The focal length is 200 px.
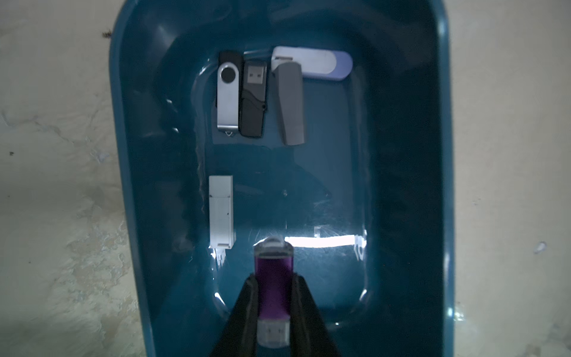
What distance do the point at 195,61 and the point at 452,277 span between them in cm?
20.1

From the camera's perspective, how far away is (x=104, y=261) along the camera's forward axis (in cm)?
17.9

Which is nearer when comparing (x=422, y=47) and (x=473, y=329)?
(x=422, y=47)

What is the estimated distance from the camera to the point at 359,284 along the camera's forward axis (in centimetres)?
16.8

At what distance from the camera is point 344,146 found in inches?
6.30

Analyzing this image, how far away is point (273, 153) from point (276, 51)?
0.235ft

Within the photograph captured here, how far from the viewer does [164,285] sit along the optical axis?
125 millimetres

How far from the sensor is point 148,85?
0.125 m

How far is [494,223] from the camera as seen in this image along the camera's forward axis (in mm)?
162

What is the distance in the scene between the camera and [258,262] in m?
0.081

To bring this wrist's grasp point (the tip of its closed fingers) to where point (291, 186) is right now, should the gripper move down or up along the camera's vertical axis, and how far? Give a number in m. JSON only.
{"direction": "up", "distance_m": 0.041}

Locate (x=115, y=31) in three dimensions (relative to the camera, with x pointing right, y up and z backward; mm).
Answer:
(-82, 67, -100)

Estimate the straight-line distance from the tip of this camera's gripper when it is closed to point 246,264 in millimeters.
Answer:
83

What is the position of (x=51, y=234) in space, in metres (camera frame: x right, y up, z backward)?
(-0.204, -0.051, -0.179)

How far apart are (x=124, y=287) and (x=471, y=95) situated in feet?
1.076

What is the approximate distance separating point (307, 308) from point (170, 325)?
105mm

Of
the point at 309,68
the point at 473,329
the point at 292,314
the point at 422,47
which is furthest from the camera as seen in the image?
the point at 473,329

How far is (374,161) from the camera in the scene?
15.1 cm

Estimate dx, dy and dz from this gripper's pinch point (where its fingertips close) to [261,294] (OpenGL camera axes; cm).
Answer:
(-0.7, 0.6, 1.6)

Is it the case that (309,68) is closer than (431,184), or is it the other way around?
(431,184)

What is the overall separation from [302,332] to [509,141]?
0.210 m

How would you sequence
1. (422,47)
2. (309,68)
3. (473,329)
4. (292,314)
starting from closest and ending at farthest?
(292,314), (422,47), (309,68), (473,329)

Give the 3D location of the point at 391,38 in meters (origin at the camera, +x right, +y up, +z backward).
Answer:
(0.065, 0.072, -0.114)

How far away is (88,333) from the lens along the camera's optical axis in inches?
7.27

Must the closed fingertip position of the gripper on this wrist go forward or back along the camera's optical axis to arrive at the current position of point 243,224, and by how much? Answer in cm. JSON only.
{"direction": "forward", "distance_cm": 7.3}

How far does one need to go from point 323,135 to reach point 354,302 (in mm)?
134

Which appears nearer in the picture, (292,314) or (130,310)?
(292,314)
